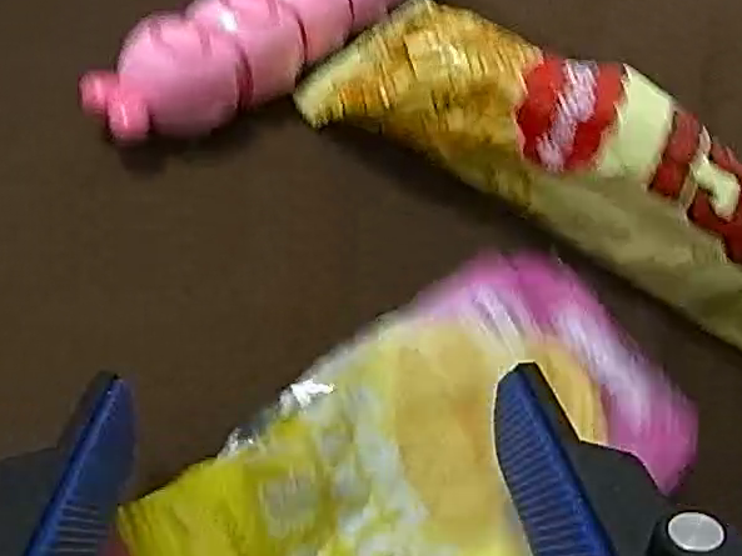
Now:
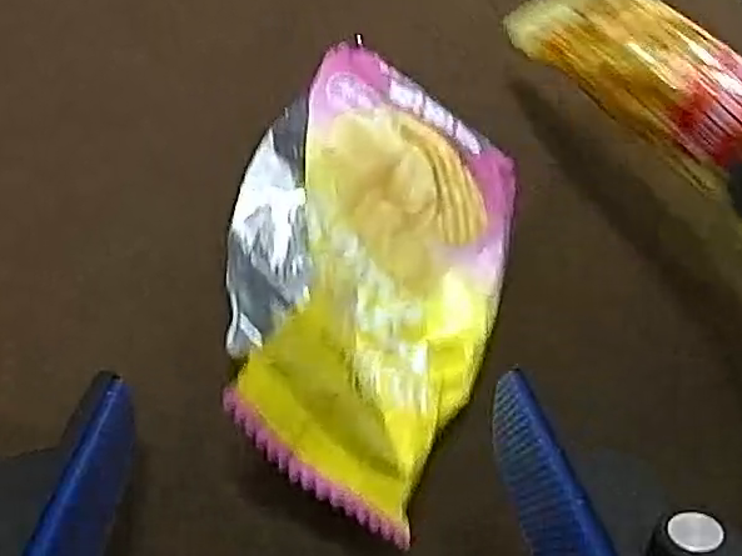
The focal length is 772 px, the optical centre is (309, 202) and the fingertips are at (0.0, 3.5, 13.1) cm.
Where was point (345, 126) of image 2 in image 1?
[422, 345]
